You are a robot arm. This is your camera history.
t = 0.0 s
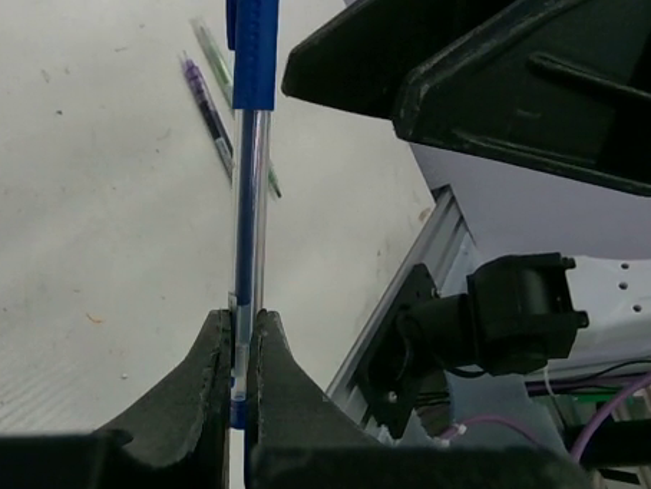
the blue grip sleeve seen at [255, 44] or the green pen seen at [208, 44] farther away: The green pen
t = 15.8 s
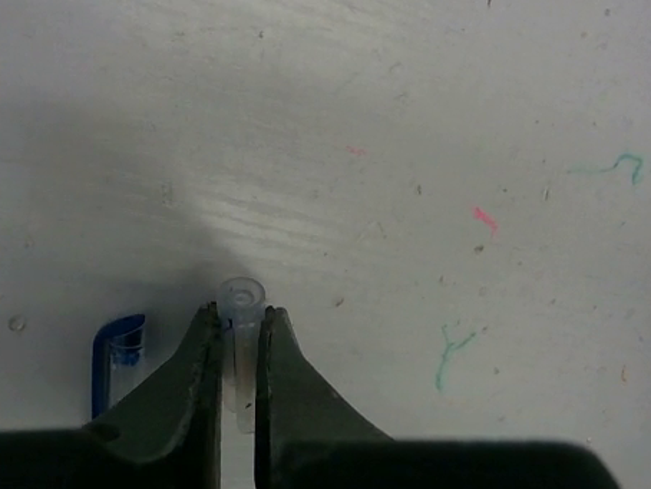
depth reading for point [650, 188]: 0.207 m
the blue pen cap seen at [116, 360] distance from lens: 0.141 m
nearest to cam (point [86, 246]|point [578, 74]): Point [86, 246]
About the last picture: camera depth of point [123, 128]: 0.123 m
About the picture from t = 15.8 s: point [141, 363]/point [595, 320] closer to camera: Point [141, 363]
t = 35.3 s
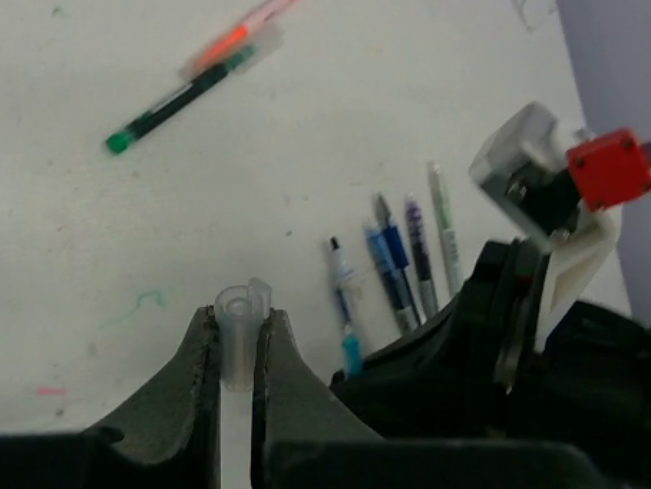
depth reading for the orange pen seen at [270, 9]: 0.348 m
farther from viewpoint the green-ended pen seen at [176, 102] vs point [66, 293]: The green-ended pen seen at [176, 102]
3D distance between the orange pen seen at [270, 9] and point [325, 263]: 0.164 m
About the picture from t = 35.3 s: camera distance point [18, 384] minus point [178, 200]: -0.063 m
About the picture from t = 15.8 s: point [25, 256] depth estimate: 0.124 m
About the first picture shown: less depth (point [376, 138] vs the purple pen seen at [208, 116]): The purple pen seen at [208, 116]
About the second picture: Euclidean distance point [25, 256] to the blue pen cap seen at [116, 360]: 0.035 m
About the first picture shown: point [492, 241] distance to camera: 0.788 m
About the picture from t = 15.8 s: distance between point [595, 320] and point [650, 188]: 0.053 m
